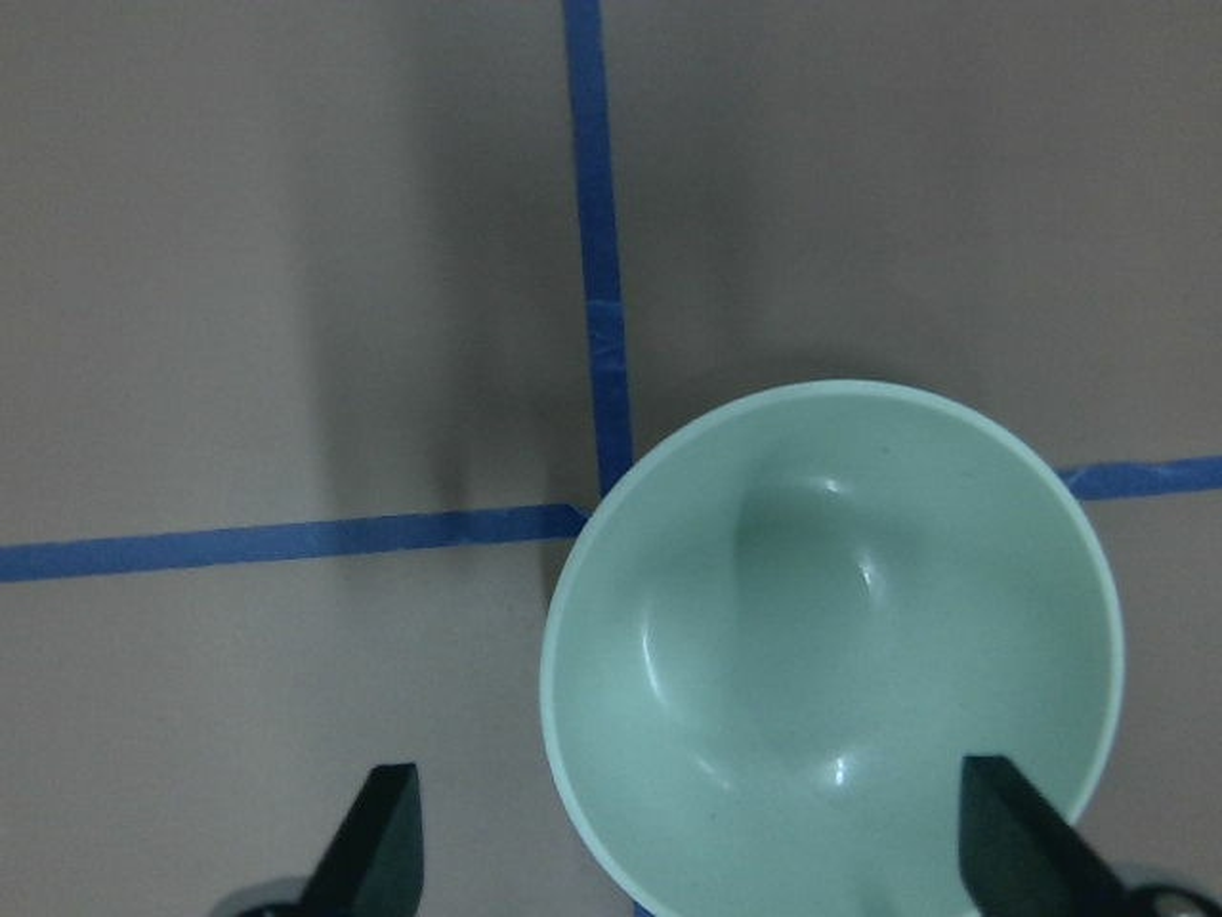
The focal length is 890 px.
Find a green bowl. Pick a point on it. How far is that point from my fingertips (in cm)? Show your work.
Where the fingertips would meet: pixel (684, 779), depth ≈ 16.0 cm
Green bowl: pixel (842, 591), depth ≈ 24.7 cm
Ahead = object depth - fingertip depth = 24.7 - 16.0 = 8.7 cm
Right of the fingertips ≈ 5.1 cm
Down from the fingertips ≈ -2.1 cm
Total distance = √(ahead² + right² + down²) = √(8.7² + 5.1² + (-2.1)²) = 10.3 cm
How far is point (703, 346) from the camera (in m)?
0.244
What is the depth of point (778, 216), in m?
0.242
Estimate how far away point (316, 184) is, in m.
0.232
